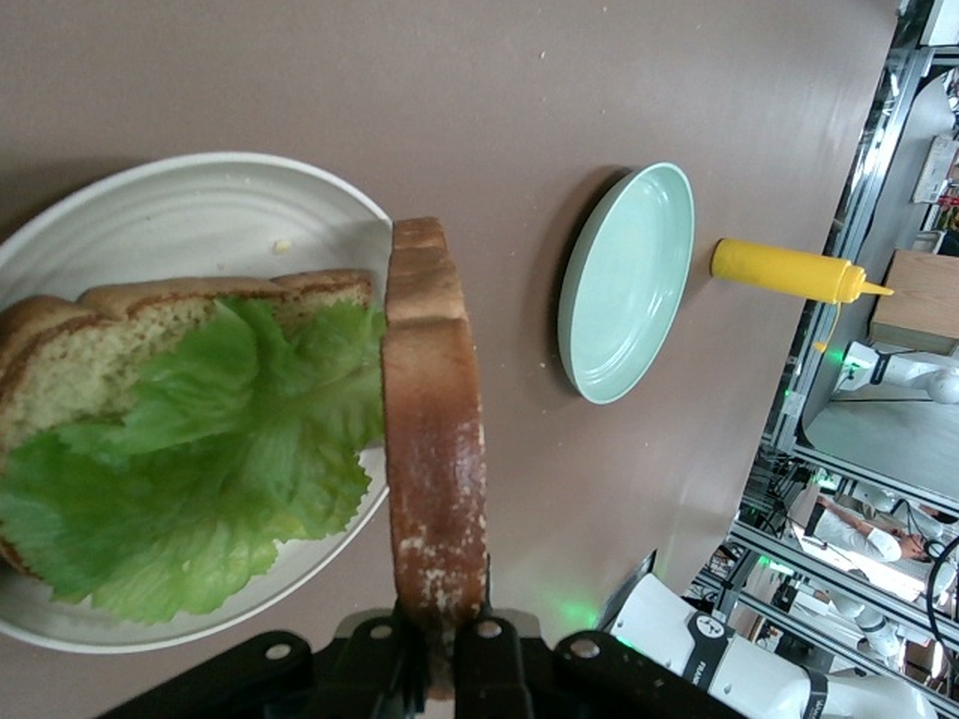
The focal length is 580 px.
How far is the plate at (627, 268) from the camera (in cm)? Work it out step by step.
Actual size ≈ 19.8 cm
Opposite edges: (587, 399), (661, 163)
Apparent size = sqrt((661 - 587)^2 + (399 - 163)^2) = 247 px
Distance from the camera = focal length * actual size / apparent size = 580 * 19.8 / 247 = 46.5 cm
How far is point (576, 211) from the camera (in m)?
0.422
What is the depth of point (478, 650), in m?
0.110
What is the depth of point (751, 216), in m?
0.761
